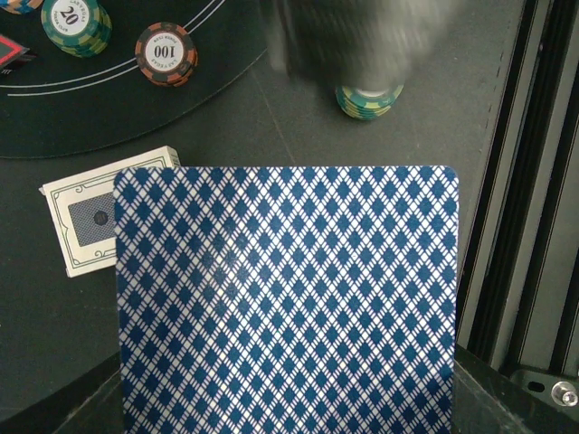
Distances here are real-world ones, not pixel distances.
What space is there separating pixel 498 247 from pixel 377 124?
0.122 meters

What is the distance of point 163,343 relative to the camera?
64mm

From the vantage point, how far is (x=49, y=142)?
25.0 centimetres

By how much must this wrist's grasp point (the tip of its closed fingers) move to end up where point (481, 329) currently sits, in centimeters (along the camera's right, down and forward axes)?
(13.6, 4.6, 15.6)

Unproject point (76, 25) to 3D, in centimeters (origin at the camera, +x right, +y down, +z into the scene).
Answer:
(-14.2, -12.9, 23.3)

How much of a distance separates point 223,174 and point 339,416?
0.045 m

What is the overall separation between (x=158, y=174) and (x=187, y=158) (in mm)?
195

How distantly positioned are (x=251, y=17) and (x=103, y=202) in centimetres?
16.0

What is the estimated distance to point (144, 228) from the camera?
2.45 inches

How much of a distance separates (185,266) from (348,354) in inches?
1.36

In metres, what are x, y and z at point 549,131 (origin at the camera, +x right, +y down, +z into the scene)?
(0.176, -0.060, 0.239)

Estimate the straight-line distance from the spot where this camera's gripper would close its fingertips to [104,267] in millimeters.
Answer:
183

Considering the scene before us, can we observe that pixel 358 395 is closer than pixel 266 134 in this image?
Yes

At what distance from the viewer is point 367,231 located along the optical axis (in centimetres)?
6.5

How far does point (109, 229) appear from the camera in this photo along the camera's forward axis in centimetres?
23.1

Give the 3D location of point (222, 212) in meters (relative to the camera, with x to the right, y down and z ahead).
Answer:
(-0.012, -0.001, 0.064)

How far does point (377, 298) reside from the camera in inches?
2.59

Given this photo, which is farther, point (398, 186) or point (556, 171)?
point (556, 171)

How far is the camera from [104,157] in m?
0.250

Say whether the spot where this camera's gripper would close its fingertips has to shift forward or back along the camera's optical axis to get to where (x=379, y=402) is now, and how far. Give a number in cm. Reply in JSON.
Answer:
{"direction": "back", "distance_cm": 2.9}

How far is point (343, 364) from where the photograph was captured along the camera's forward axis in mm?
67

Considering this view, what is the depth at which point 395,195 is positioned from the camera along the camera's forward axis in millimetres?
65

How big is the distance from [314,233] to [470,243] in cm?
22.2

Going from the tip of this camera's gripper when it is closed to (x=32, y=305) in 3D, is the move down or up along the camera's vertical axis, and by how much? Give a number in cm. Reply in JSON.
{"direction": "down", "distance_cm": 2.9}

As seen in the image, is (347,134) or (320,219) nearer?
(320,219)
